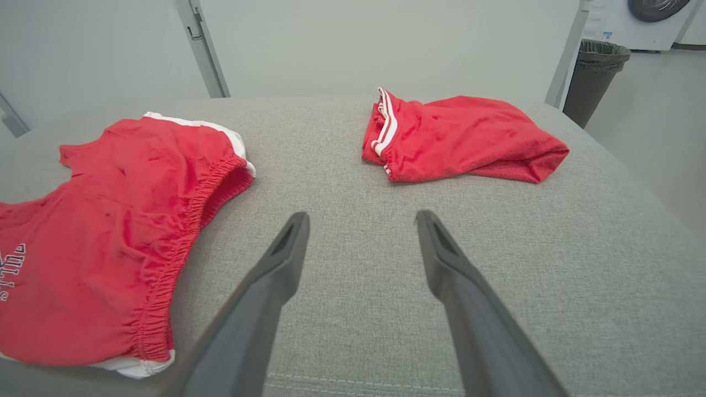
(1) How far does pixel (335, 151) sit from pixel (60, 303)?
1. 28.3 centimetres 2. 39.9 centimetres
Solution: 1.
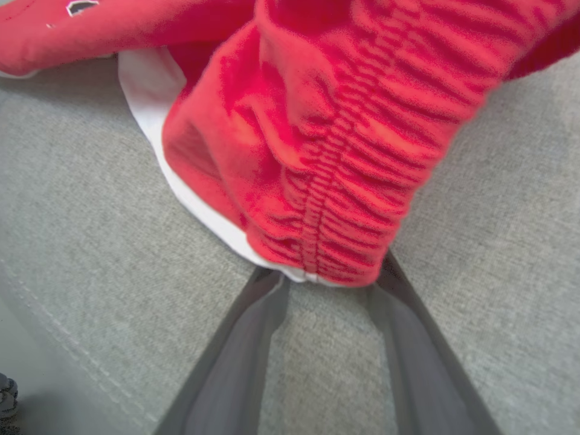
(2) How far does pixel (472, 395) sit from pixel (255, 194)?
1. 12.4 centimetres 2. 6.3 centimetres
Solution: 2.
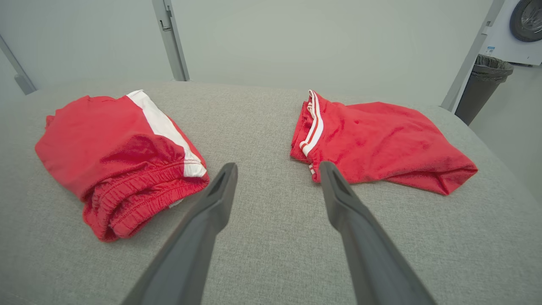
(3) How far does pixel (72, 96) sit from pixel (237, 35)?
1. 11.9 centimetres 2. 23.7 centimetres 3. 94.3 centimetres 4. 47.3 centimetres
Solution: 4.
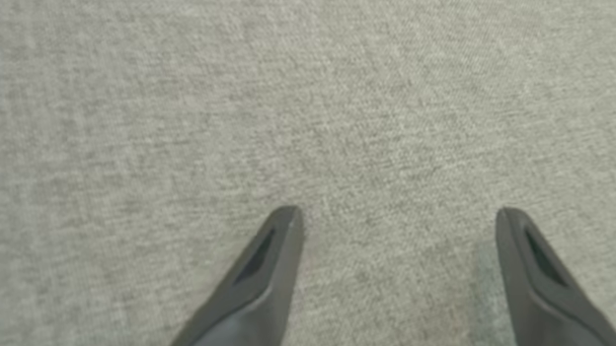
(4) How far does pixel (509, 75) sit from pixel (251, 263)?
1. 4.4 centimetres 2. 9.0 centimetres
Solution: 2.
